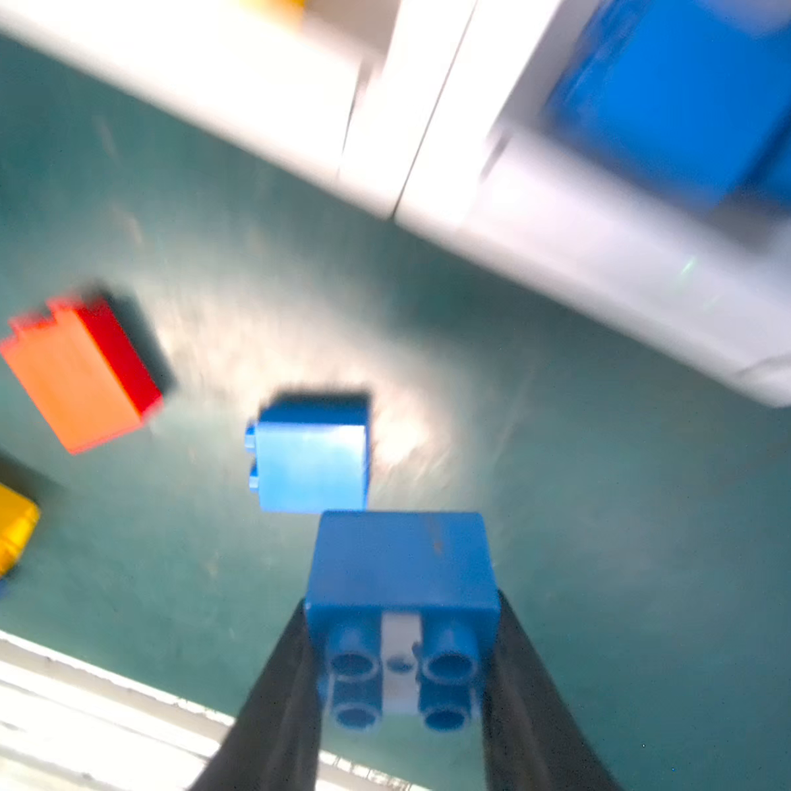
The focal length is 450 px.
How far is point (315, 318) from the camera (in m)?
0.157
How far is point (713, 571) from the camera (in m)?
0.187
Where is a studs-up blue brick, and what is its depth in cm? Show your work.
Location: (402, 605)
Edges: (306, 620), (497, 622)
Apparent size = √((497 - 306)² + (622 - 620)²) = 191 px
Real size ≈ 3.2 cm
Distance = focal length × real size / apparent size = 450 × 3.2 / 191 = 7.5 cm
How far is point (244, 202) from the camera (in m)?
0.146
